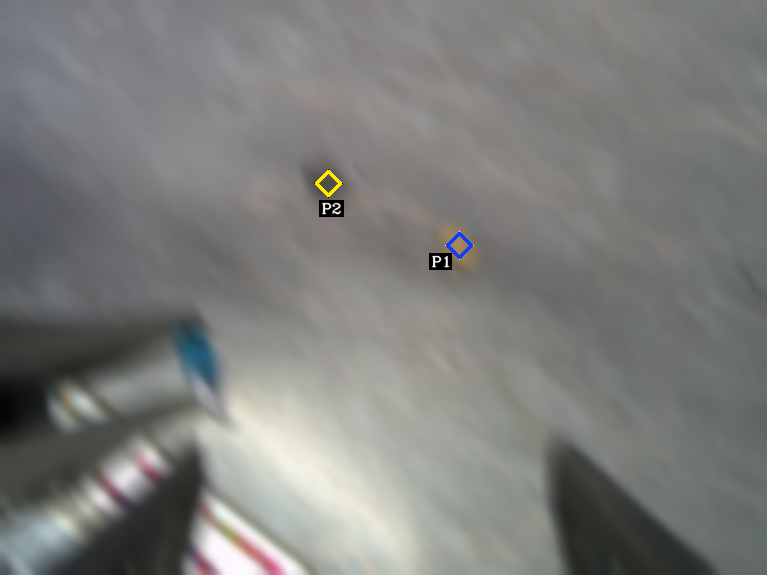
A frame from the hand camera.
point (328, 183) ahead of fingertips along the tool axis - 288 mm
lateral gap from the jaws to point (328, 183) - Left 43 mm
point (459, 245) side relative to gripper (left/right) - Right
